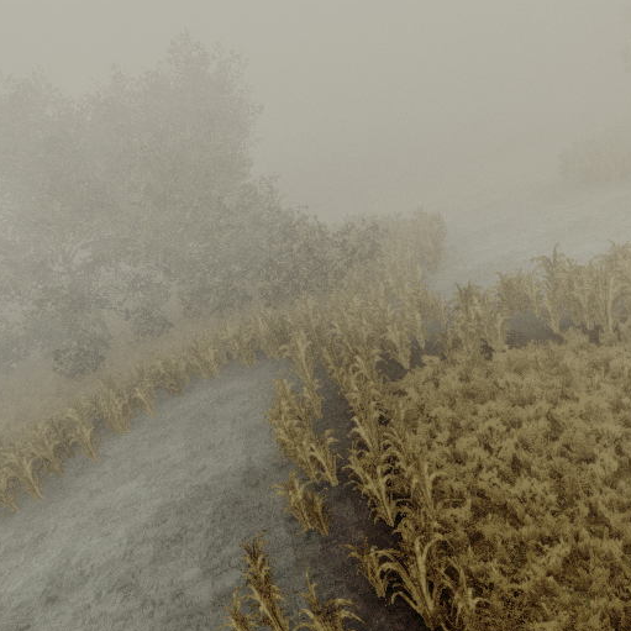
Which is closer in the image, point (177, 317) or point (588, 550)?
point (588, 550)

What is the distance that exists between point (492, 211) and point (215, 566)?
1126 inches

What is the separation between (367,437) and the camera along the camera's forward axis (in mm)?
9204

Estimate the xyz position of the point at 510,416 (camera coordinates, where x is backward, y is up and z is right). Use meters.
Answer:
(-9.50, -2.26, 4.40)

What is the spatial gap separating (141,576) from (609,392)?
36.1 feet

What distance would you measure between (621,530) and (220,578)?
7.09 m

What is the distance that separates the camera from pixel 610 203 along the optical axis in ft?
74.5

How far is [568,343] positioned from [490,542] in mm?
6518

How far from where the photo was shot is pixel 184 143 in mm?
22846

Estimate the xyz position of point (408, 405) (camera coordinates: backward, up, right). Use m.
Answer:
(-10.60, -2.29, 2.36)

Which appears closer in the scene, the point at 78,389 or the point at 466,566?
the point at 466,566

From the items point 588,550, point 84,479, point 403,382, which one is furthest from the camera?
point 84,479

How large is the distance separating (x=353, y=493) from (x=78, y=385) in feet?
57.6

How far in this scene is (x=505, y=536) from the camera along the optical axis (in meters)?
6.84

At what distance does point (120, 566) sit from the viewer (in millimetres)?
9239

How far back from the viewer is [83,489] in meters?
12.4

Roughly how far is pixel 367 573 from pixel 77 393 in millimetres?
18288

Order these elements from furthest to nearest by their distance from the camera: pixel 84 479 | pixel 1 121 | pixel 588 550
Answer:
pixel 1 121 > pixel 84 479 > pixel 588 550

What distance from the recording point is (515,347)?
1244 centimetres

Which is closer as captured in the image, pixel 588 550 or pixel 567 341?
pixel 588 550

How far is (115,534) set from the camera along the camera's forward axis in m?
10.2

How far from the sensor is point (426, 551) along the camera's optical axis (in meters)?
6.03

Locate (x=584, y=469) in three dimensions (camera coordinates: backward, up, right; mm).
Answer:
(-7560, -2696, 4738)
